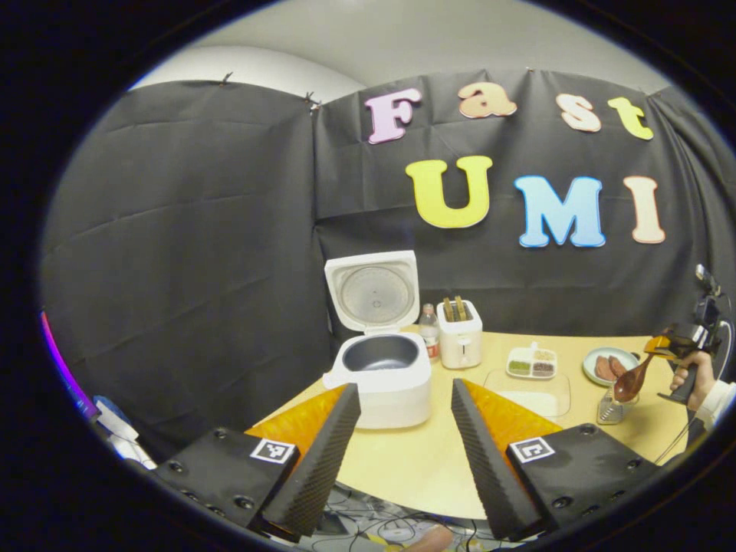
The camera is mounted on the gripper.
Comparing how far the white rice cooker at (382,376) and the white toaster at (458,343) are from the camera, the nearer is the white rice cooker.
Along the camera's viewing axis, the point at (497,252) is 88.2 centimeters out.
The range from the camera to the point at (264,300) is 104.4 centimeters.
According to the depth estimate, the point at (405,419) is 47.2 centimeters from the camera.
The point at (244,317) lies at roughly 95.8 centimeters from the camera.
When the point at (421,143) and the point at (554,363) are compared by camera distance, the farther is the point at (421,143).
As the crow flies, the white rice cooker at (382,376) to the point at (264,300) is 76.1 centimeters.
